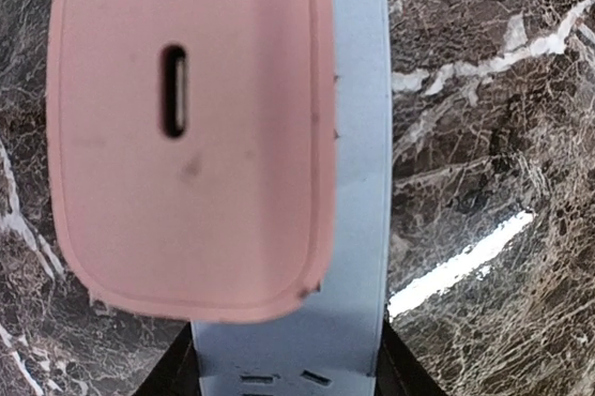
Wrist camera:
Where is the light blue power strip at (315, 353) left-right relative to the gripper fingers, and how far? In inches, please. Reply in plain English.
The side-to-side move that centers the gripper on the light blue power strip at (315, 353) is 0.2 inches right.

